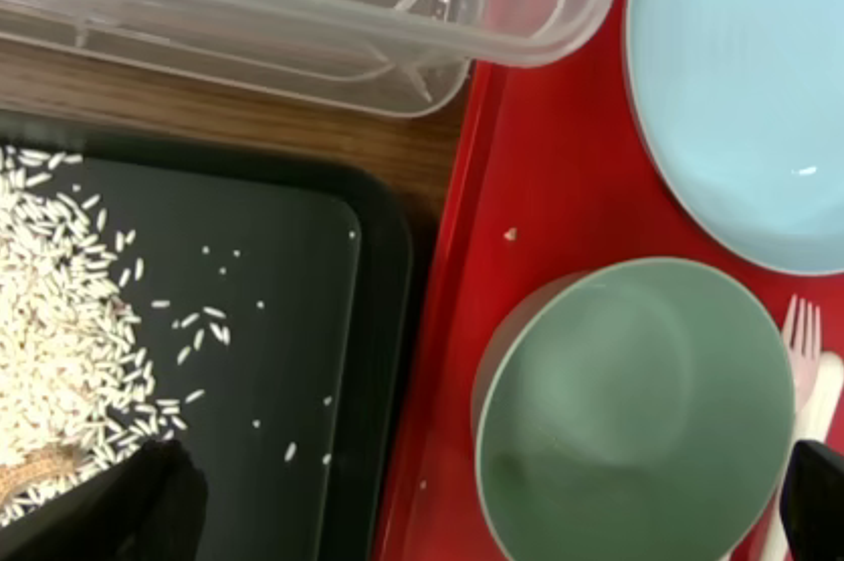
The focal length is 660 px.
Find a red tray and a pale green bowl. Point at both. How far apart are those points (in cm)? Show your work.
Red tray: pixel (511, 142), depth ≈ 23.7 cm
Pale green bowl: pixel (635, 434), depth ≈ 26.8 cm
Gap across the image ≈ 12.6 cm
Depth gap = 26.8 - 23.7 = 3.1 cm
Total distance = sqrt(gap across the image^2 + depth gap^2) = sqrt(12.6^2 + 3.1^2) = 13.0 cm
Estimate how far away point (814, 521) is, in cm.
8.6
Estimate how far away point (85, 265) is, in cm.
19.9
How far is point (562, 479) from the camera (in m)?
0.259
